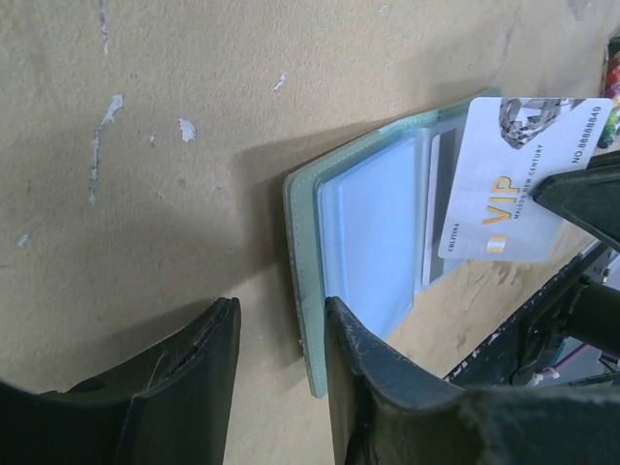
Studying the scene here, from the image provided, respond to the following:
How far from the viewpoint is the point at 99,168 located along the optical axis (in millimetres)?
112

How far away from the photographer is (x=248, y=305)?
0.163 meters

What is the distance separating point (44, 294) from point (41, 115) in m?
0.048

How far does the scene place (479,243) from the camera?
210 mm

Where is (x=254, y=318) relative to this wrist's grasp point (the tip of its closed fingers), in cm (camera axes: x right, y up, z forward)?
(-1.2, -0.8, 2.0)

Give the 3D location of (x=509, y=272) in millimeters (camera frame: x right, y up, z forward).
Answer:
(161, -32, 337)

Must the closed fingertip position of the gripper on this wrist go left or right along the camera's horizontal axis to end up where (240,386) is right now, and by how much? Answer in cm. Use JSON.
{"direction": "left", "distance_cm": 1.9}

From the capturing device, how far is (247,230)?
5.95 inches

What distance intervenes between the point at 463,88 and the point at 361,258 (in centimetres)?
10.6

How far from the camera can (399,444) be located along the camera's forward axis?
0.048m

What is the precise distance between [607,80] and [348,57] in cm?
28.3

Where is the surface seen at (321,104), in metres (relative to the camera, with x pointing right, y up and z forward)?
(0.004, 0.047, 0.155)

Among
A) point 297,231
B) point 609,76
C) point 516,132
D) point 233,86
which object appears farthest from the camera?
point 609,76

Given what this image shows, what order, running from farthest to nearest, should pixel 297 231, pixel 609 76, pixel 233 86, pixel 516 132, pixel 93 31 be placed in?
pixel 609 76
pixel 516 132
pixel 297 231
pixel 233 86
pixel 93 31

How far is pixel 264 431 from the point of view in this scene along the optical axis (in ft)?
0.649

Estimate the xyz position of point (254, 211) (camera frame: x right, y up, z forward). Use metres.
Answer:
(-0.020, 0.008, 0.150)

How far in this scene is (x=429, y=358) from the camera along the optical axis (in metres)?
0.292

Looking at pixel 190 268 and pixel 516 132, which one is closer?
pixel 190 268

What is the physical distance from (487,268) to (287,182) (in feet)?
0.705

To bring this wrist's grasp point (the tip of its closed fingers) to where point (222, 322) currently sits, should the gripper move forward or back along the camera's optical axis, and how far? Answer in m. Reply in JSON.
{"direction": "back", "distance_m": 0.035}

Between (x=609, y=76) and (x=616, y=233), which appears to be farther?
(x=609, y=76)

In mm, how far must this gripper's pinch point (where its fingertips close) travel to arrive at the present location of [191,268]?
34

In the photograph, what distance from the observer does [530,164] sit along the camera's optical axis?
0.603 feet

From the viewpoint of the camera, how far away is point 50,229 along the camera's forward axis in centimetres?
10.9

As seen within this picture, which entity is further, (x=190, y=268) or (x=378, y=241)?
(x=378, y=241)

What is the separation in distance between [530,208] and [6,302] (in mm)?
206

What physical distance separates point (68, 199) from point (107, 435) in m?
0.082
